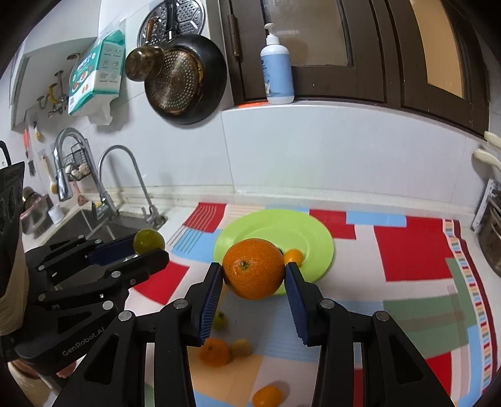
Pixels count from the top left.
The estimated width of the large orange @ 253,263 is 3.8 cm.
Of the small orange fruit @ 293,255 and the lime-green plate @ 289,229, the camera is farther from the lime-green plate.
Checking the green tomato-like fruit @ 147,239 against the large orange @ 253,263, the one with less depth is the large orange.
